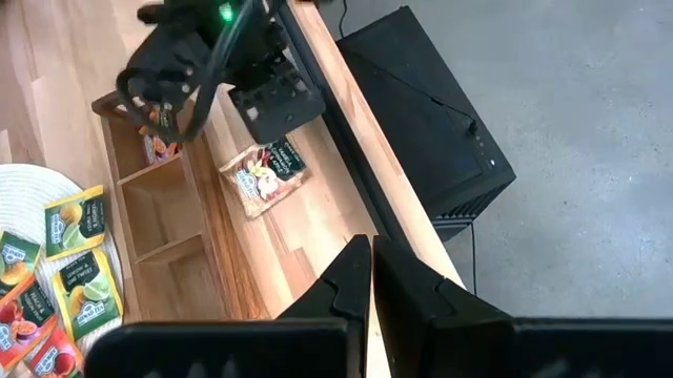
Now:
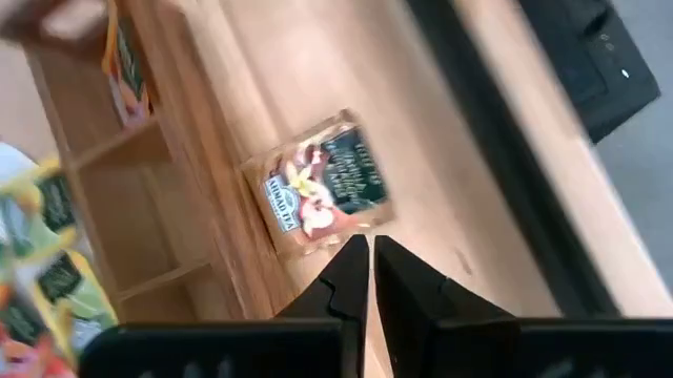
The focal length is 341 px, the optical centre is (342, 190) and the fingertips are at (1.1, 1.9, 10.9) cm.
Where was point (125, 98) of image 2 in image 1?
[156, 147]
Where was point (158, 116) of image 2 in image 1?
[180, 154]
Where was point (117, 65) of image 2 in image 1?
[151, 130]
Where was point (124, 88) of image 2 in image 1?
[156, 141]
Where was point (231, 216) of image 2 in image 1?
[213, 209]
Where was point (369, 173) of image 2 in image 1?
[294, 156]
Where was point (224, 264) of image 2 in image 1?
[209, 234]
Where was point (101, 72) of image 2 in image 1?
[139, 134]
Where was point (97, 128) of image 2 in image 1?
[134, 164]
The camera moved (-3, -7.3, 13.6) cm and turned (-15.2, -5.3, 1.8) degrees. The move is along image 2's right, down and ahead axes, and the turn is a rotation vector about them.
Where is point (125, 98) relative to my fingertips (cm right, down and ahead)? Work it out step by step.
Match in image 1: (156, 147)
Lens distortion: small
With the camera's turn undone = (156, 147) rotated by (15.2, 5.3, -1.8) degrees = (182, 60)
Shift in x = 182 - 125 = 57 px
Pixels from centre = 182 - 342 = -160 px
Depth = (focal length * move right - pixels from centre * move ahead) / shift = (341 * (-3) - (-160) * 13.6) / 57 = (-1023 - (-2176)) / 57 = 1153 / 57 = 20.2 cm
Right of the camera ~ -13.0 cm
Down from the camera ~ -5.5 cm
From the fingertips = (right, down, depth) - fingertips = (-13.0, -5.5, 20.2) - (1.1, 1.9, 10.9) = (-14.1, -7.4, 9.3) cm
Between the fingers? no
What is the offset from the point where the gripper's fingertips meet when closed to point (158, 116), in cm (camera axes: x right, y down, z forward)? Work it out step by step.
Match in image 1: (180, 154)
Lens distortion: small
With the camera's turn undone = (180, 154) rotated by (15.2, 5.3, -1.8) degrees = (206, 66)
Shift in y = 66 - 116 = -50 px
Pixels from centre = 66 - 190 = -124 px
Depth = (focal length * move down - pixels from centre * move ahead) / shift = (341 * (-7.3) - (-124) * 13.6) / (-50) = (-2489.3 - (-1686.4)) / (-50) = -802.9 / (-50) = 16.1 cm
Right of the camera = (x - centre x) * depth / focal length = (158 - 342) * 16.1 / 341 = -8.7 cm
Down from the camera = (y - centre y) * depth / focal length = (116 - 190) * 16.1 / 341 = -3.5 cm
From the fingertips = (right, down, depth) - fingertips = (-8.7, -3.5, 16.1) - (1.1, 1.9, 10.9) = (-9.8, -5.4, 5.2) cm
Between the fingers? no
